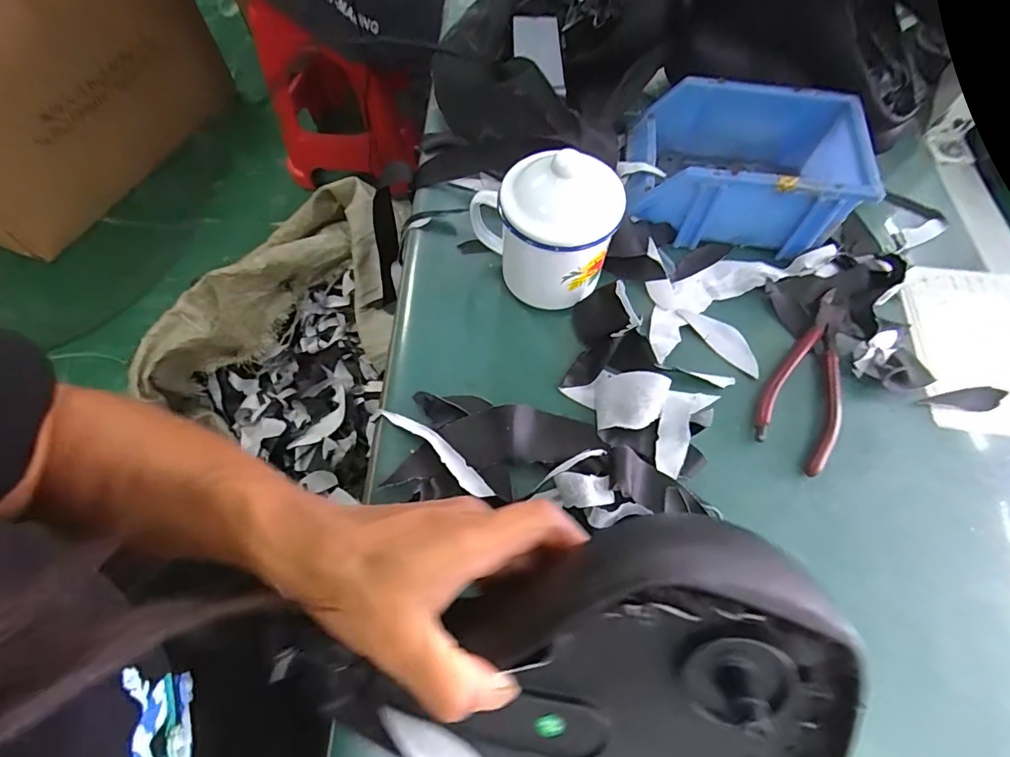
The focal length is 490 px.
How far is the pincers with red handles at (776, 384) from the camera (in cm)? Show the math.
Edges: (825, 293), (762, 441)
Actual span ≈ 11.9 cm
Span in the image = √((825 − 762)² + (441 − 293)²) = 161 px
Distance = focal length × actual span ÷ span in the image = 490 × 11.9 ÷ 161 = 36.2 cm
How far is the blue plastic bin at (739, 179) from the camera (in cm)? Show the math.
Edges: (625, 155), (884, 184)
Actual span ≈ 21.9 cm
Span in the image = √((884 − 625)² + (184 − 155)²) = 261 px
Distance = focal length × actual span ÷ span in the image = 490 × 21.9 ÷ 261 = 41.1 cm
